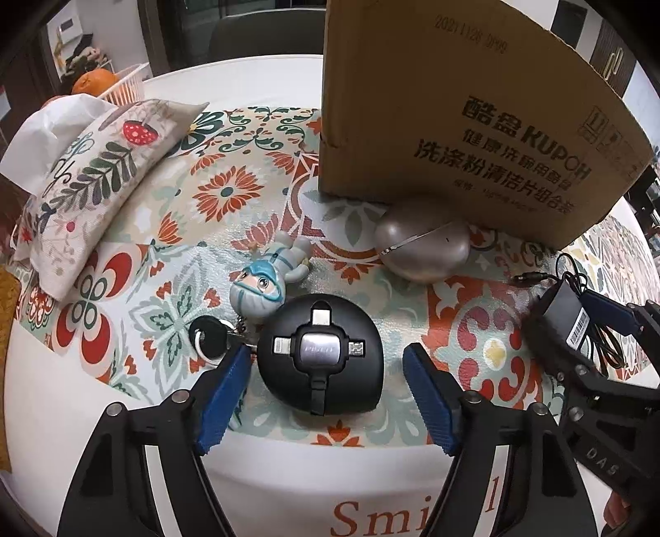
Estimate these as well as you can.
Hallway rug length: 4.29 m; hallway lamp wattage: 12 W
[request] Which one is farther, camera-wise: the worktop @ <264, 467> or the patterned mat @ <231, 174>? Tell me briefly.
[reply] Farther: the patterned mat
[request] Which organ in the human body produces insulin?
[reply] The pancreas
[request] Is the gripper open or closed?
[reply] The gripper is open.
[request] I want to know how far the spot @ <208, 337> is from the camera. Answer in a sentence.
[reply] Its depth is about 4.4 inches.
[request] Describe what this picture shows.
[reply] A two-jawed gripper reaches over a white table with a colourful floral mat, where a round black case with a small figurine charm sits near a silvery rounded object, a cardboard box, a patterned tissue pouch and some black cables.
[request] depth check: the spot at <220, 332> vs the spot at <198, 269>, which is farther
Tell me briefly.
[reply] Farther: the spot at <198, 269>
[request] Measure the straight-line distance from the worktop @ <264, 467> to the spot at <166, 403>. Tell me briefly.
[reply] About 2.4 inches.
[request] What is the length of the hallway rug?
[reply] 4.29 m
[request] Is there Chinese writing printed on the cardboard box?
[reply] Yes, there is.
